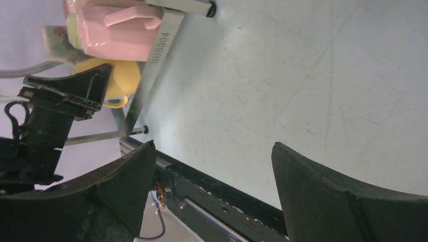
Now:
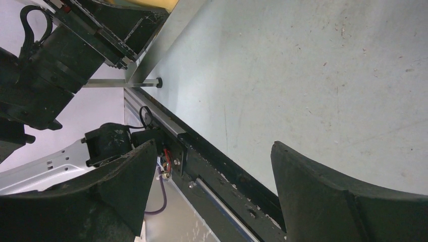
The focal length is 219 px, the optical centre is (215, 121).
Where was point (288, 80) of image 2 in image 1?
[221, 105]
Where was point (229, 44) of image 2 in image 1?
[185, 89]
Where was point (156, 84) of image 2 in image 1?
[144, 131]
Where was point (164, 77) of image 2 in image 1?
[149, 124]
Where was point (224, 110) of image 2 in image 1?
[191, 136]
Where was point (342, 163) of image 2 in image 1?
[260, 149]
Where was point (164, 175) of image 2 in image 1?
[160, 206]
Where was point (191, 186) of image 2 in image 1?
[181, 207]
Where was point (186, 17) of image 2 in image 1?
[152, 78]
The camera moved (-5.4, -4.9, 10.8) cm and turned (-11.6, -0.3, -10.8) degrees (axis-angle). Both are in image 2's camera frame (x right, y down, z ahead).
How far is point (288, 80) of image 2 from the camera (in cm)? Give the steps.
In image 1: (221, 105)
Lens distortion: small
Without the rotation = (221, 105) rotated by (11.6, 0.3, 10.8) degrees = (230, 61)
Shift in x = 230 − 288 = -58 px
Pixels from centre = 230 − 215 = 15 px
Depth = (focal length × move right − pixels from centre × move ahead) ÷ shift = (219 × (-5.4) − 15 × 10.8) ÷ (-58) = (-1182.6 − 162) ÷ (-58) = -1344.6 ÷ (-58) = 23.2 cm
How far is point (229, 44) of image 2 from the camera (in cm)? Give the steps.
In image 1: (185, 89)
Lens distortion: small
Without the rotation = (185, 89) rotated by (11.6, 0.3, 10.8) degrees = (196, 37)
Shift in x = 196 − 229 = -33 px
Pixels from centre = 196 − 215 = -19 px
Depth = (focal length × move right − pixels from centre × move ahead) ÷ shift = (219 × (-5.4) − (-19) × 10.8) ÷ (-33) = (-1182.6 − (-205.2)) ÷ (-33) = -977.4 ÷ (-33) = 29.6 cm
